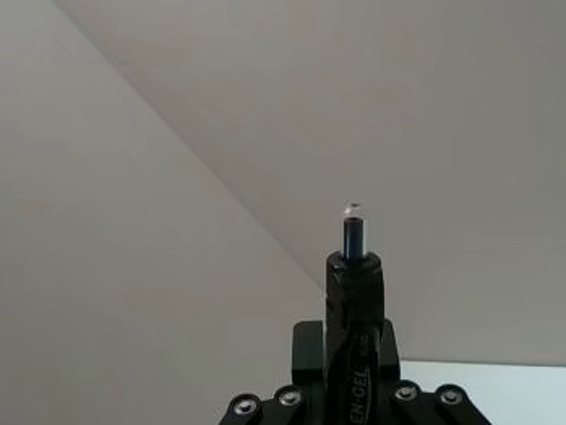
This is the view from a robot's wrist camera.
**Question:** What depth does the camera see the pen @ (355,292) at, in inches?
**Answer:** 5.5

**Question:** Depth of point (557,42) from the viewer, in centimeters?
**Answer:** 34.9

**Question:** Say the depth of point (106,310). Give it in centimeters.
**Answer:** 79.4

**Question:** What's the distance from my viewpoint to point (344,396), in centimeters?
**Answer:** 14.5

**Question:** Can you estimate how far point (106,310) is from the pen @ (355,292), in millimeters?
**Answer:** 698

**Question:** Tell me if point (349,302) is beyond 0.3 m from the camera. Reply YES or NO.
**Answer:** NO

